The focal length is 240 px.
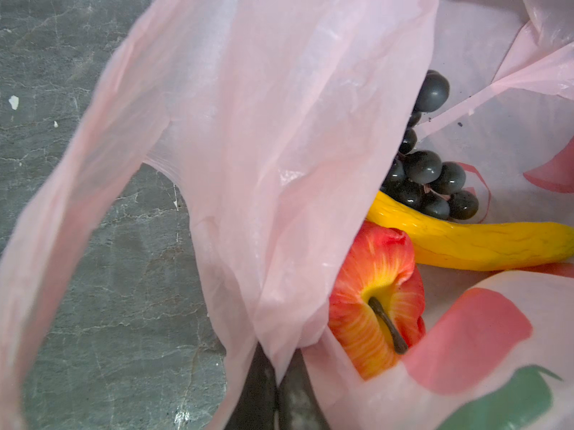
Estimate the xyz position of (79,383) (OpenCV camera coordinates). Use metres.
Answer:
(-0.118, 0.089, 0.135)

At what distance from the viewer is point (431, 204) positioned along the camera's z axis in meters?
0.159

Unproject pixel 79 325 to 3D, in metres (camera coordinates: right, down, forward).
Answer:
(-0.123, 0.061, 0.140)

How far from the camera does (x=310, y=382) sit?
6.7 centimetres

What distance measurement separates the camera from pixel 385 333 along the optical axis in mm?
95

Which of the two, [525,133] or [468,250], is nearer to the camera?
[468,250]

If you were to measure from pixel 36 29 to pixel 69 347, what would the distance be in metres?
0.214

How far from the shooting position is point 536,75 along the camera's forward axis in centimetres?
19.8

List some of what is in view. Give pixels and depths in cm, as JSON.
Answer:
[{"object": "red apple", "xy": [379, 294], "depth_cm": 10.0}, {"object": "yellow banana", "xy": [474, 245], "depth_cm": 14.5}]

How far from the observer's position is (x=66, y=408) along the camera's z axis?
133 millimetres

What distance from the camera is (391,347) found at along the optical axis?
3.70 inches

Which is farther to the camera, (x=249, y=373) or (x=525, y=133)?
(x=525, y=133)

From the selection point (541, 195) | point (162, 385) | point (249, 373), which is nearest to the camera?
point (249, 373)

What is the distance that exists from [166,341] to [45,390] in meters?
0.068

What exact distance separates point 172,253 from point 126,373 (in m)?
0.067

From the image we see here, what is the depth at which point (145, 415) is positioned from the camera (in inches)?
5.36

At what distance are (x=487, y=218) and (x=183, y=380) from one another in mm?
223

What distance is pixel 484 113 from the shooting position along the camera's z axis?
0.625ft
